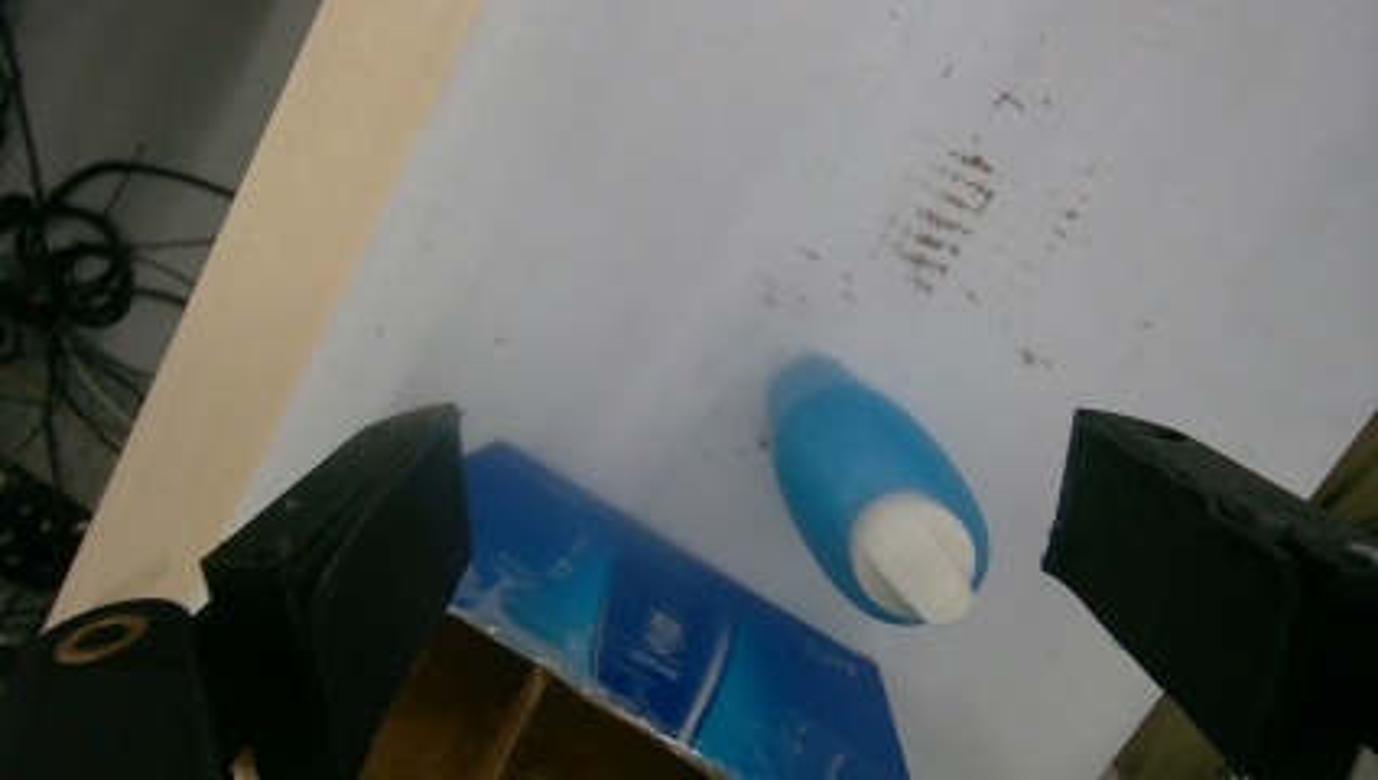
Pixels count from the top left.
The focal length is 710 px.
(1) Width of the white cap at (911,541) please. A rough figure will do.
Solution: Approx. 3 centimeters.
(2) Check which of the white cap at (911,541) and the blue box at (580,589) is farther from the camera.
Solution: The blue box.
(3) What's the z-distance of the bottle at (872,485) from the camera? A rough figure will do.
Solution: Approx. 21 centimeters.
